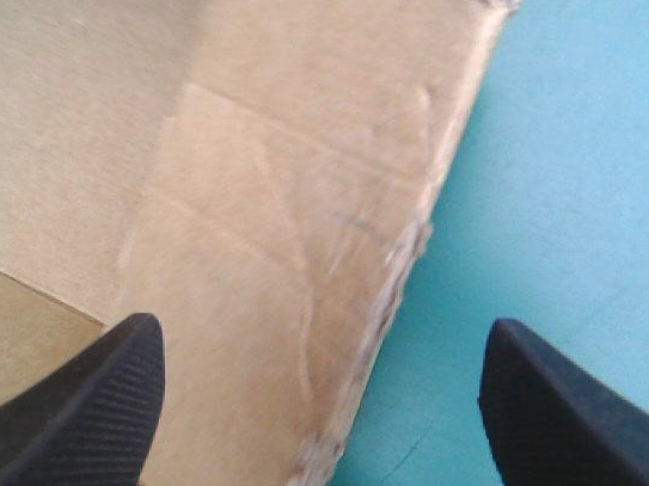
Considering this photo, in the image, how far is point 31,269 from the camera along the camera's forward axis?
300mm

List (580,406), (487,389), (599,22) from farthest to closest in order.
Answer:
(599,22) > (487,389) > (580,406)

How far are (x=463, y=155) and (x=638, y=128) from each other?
69 millimetres

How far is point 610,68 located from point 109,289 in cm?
24.5

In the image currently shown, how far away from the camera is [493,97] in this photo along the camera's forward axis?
252 millimetres

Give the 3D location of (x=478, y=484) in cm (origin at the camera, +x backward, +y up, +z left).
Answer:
(-25.5, -9.9, -6.4)

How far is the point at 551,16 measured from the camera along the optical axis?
9.69 inches

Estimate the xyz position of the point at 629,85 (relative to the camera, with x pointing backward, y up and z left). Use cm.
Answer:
(-24.0, 6.4, -12.4)

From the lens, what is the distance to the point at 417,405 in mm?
261

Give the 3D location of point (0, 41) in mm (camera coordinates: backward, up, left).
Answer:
(-307, 107, 171)

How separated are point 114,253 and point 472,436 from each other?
7.24 inches

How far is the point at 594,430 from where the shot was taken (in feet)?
0.270

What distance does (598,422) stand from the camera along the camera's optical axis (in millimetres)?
84

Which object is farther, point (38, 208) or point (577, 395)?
point (38, 208)

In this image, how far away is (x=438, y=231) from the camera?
0.848 feet

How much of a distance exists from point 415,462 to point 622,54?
19.1cm

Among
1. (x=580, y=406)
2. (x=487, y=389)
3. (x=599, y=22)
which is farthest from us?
(x=599, y=22)

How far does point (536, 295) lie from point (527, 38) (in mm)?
109

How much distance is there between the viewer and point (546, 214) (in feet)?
0.814

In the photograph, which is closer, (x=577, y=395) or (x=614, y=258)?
(x=577, y=395)

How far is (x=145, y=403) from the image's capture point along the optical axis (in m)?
0.113

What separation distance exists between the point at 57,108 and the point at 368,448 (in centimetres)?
22.4
